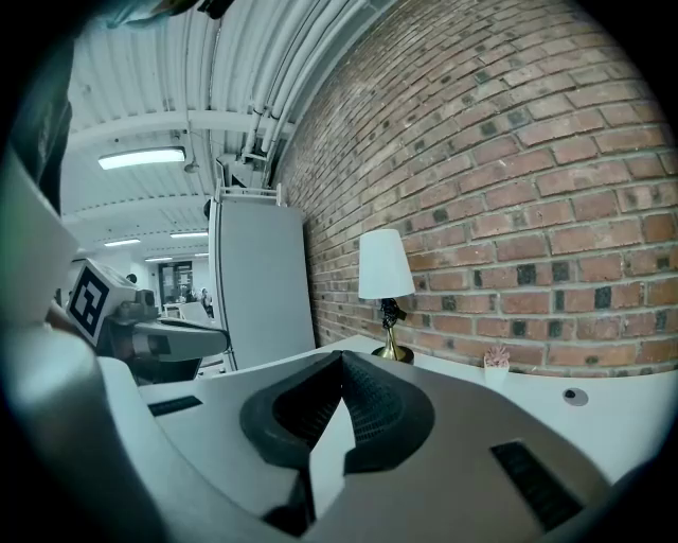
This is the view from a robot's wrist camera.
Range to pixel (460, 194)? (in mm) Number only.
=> 325
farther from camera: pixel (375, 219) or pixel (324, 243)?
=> pixel (324, 243)
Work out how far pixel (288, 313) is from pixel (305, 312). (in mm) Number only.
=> 109
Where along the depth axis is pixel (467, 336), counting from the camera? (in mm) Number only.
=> 331
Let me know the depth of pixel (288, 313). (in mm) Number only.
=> 914
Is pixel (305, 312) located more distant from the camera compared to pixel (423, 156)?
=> yes
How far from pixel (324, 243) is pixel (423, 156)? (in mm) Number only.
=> 655
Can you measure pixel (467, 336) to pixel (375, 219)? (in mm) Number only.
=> 482
